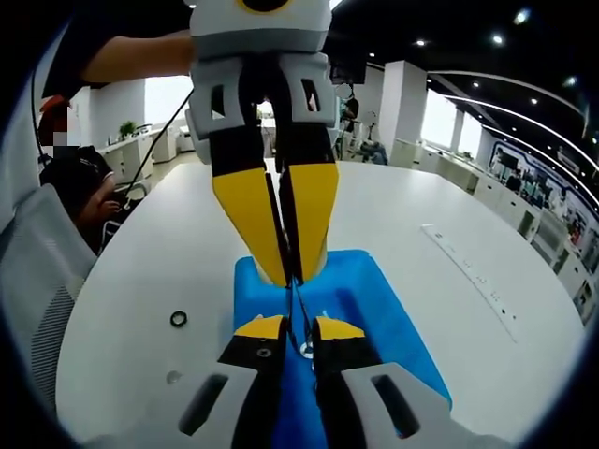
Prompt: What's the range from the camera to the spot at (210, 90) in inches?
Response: 2.9 inches.

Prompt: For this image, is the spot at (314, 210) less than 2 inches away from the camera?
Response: No.

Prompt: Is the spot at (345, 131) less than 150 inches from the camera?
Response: Yes.

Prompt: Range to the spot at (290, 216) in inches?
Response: 3.0 inches.

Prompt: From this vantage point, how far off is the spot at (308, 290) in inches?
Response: 7.5 inches.

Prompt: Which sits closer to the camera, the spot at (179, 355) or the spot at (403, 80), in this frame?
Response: The spot at (179, 355).

